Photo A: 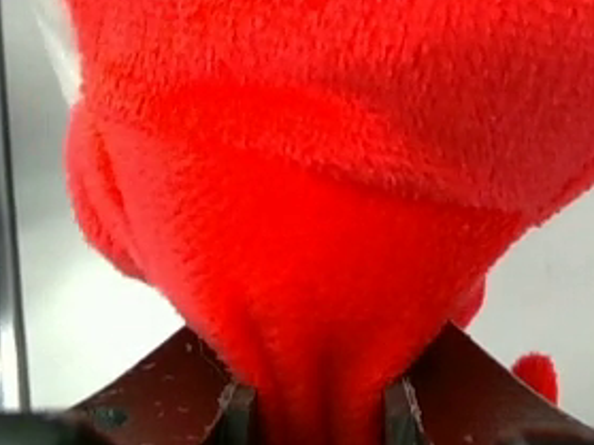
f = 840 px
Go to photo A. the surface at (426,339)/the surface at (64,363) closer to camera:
the surface at (426,339)
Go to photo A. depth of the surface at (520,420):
7 cm
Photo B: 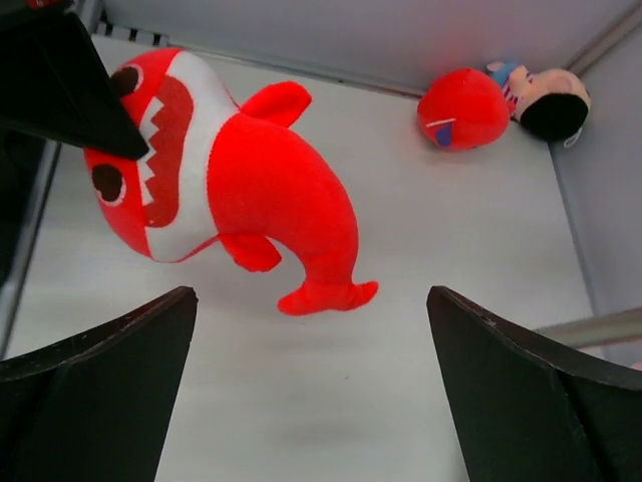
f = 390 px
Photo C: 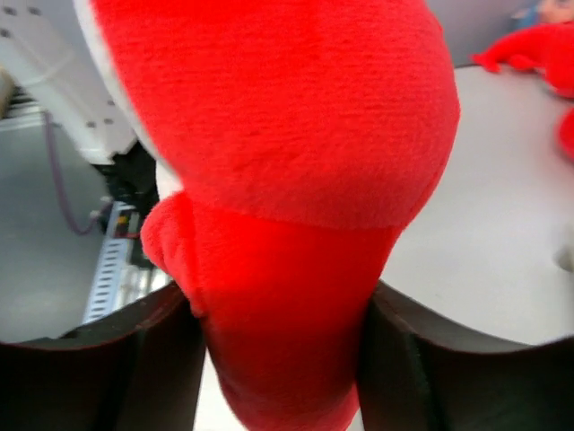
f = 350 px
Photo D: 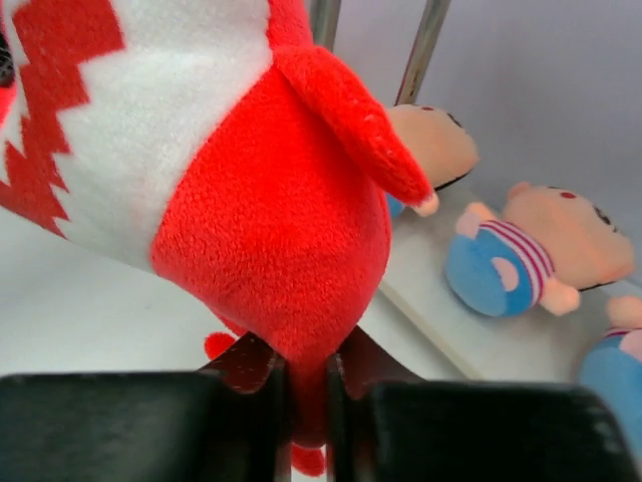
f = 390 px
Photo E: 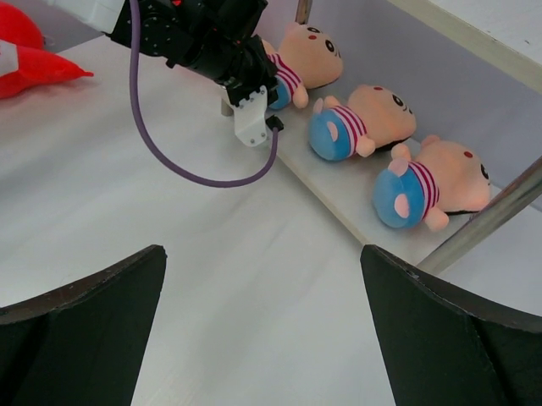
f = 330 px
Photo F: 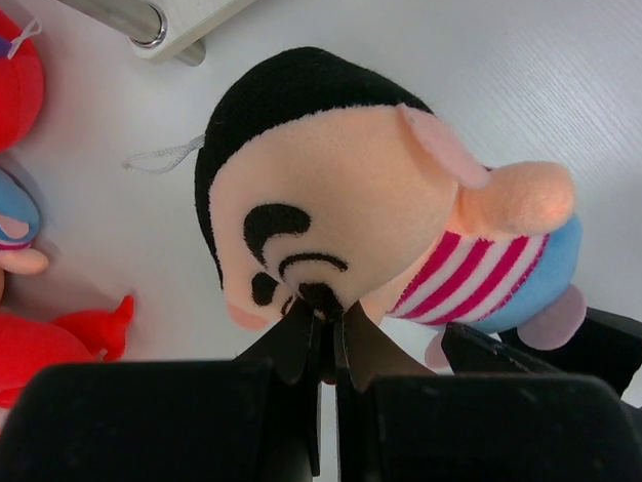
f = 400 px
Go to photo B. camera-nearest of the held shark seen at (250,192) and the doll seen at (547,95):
the held shark
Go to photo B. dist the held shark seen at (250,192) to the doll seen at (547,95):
56 cm
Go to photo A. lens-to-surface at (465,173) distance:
8 cm
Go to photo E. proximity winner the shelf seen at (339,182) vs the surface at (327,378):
the surface at (327,378)
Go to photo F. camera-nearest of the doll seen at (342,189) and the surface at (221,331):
the doll seen at (342,189)
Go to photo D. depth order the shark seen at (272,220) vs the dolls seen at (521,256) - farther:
the dolls
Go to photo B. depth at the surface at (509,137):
64 cm
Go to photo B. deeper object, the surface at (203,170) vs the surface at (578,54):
the surface at (578,54)
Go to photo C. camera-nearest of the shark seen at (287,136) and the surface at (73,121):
the shark seen at (287,136)
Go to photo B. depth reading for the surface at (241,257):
26 cm
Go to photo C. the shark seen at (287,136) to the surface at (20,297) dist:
59 cm
